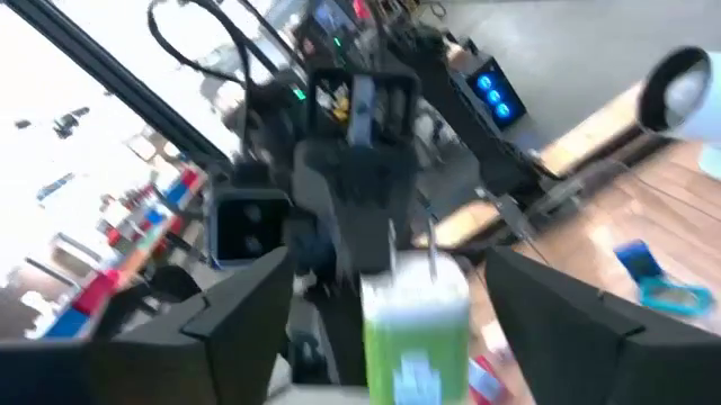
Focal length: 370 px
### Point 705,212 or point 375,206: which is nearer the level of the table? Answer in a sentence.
It's point 705,212.

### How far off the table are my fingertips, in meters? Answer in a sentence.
The tips are 0.454 m up.

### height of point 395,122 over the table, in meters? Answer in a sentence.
It's 0.452 m up.

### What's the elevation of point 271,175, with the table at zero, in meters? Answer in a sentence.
It's 0.473 m up.

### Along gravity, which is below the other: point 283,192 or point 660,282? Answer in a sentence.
It's point 660,282.

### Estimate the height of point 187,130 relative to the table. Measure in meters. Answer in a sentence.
Its height is 0.539 m.

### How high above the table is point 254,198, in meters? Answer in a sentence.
It's 0.473 m up.

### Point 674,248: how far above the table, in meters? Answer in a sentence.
Its height is 0.000 m.

